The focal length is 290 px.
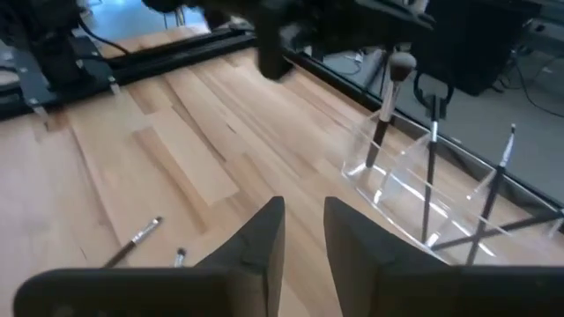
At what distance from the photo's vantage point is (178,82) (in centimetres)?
49.5

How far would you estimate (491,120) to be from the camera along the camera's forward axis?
1.780 m

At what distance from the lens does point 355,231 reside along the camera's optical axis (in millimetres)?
76

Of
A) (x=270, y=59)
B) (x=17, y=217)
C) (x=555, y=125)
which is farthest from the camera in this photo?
(x=555, y=125)

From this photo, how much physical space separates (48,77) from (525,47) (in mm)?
2882

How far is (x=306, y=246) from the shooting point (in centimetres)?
29.3

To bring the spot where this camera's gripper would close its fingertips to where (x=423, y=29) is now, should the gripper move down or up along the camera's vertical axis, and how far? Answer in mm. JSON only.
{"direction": "up", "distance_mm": 111}

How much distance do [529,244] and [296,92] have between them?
1.195 feet

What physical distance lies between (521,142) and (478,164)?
171.6 centimetres

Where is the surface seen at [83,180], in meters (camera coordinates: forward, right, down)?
(0.339, -0.234, 0.025)

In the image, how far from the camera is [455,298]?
41mm

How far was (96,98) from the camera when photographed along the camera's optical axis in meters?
0.455

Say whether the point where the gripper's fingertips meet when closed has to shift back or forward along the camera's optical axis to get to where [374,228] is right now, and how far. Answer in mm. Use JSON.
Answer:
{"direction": "back", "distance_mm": 31}

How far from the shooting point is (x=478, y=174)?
14.38 inches

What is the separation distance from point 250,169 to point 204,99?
17.4 centimetres

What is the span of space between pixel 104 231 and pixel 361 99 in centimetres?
39.7

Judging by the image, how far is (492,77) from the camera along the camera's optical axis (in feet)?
6.107

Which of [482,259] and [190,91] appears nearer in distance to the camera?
[482,259]

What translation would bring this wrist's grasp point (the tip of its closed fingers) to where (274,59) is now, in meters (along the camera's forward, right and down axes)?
(0.076, -0.014, -0.084)

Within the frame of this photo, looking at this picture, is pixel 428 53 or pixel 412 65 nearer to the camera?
pixel 412 65

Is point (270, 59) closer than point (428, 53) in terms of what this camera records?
Yes

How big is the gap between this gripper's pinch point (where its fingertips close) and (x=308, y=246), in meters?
0.198

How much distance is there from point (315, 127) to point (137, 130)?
25.7 centimetres

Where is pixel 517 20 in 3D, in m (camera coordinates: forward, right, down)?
(1.637, 1.379, -0.806)

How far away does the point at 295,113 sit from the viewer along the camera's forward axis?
44.7 cm

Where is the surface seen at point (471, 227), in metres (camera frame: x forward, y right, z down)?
(0.314, 0.213, 0.075)

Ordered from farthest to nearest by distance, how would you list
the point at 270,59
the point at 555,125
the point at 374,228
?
the point at 555,125 → the point at 270,59 → the point at 374,228
